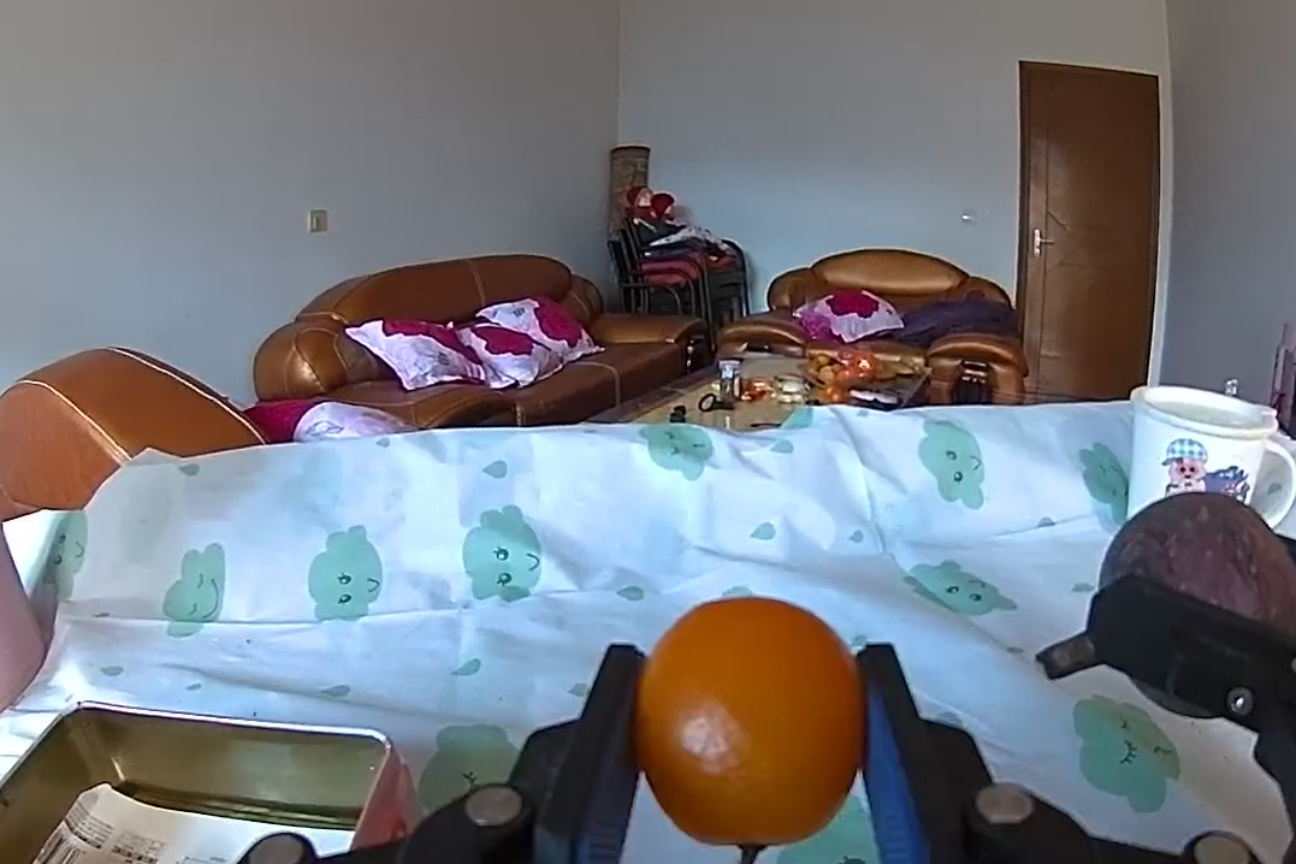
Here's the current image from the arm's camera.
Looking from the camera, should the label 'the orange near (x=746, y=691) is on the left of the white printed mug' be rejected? no
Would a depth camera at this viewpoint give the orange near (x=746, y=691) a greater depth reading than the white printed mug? no
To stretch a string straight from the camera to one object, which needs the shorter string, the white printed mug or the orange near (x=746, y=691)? the orange
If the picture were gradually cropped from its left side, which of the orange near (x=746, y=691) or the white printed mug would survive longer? the white printed mug
